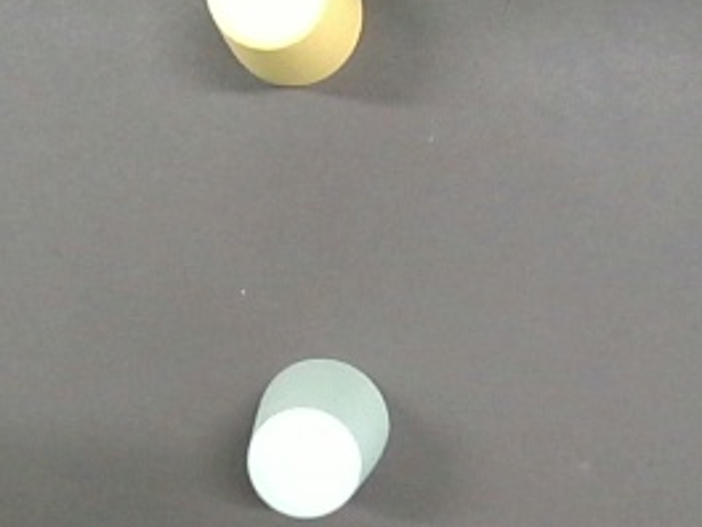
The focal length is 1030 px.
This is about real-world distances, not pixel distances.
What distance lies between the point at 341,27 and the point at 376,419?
0.685ft

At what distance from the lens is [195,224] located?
588 millimetres

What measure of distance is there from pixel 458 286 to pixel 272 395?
12.0 centimetres

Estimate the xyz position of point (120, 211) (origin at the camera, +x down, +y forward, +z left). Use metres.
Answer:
(-0.029, 0.592, 0.130)

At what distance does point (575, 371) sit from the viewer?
576 mm

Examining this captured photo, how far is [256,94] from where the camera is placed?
1.903 ft

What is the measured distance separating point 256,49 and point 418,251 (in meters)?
0.150

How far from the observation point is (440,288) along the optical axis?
1.899ft

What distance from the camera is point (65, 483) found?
60.7 cm

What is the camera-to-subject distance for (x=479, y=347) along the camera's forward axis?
58.0 centimetres

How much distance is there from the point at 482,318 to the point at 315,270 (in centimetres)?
9.8

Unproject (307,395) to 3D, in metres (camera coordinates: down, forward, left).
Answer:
(0.068, 0.529, 0.022)

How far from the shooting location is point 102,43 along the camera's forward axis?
585mm

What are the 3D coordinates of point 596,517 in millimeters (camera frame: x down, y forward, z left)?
(147, 581, -142)

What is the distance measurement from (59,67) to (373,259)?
8.08 inches

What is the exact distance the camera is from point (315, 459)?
0.491m

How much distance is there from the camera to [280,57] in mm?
510

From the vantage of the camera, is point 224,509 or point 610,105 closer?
point 610,105

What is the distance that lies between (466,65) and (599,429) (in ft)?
0.712
